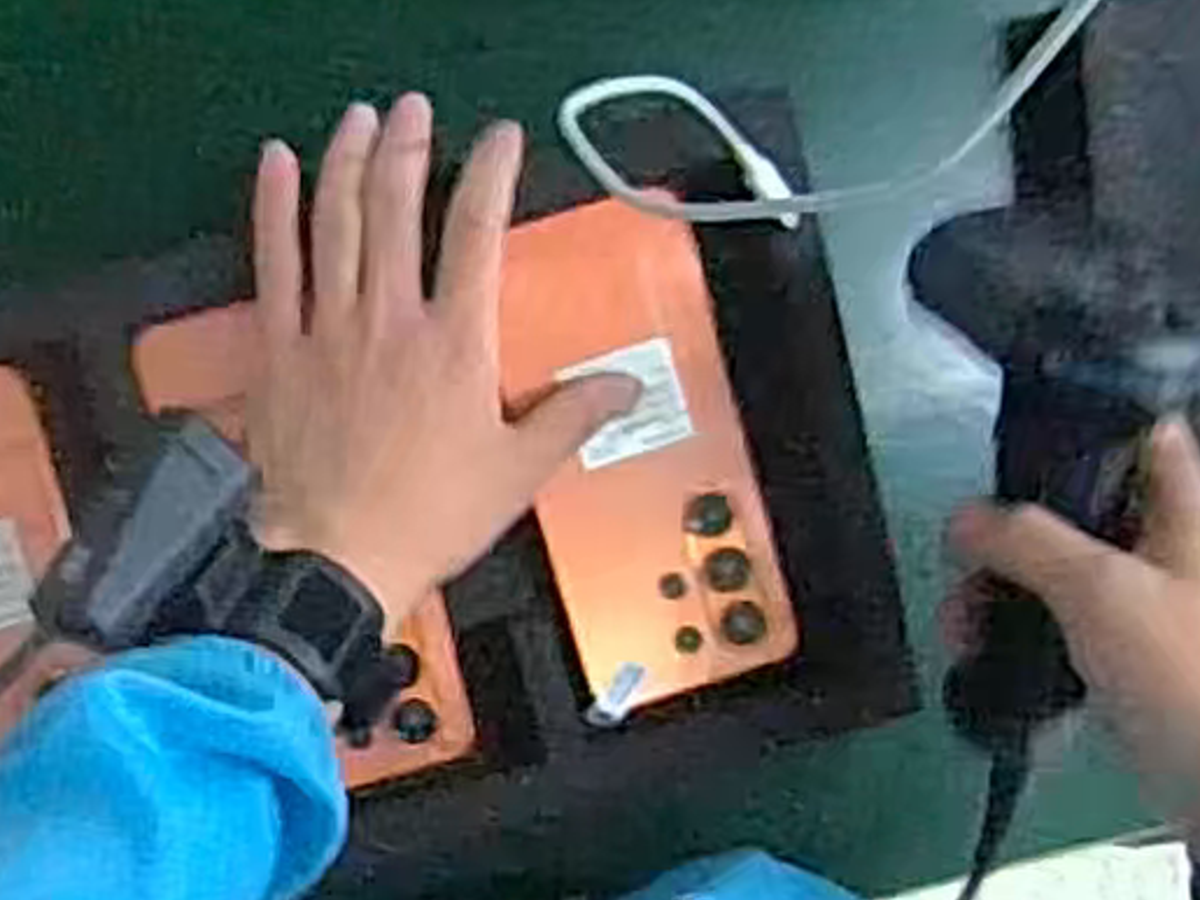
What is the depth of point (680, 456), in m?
0.551
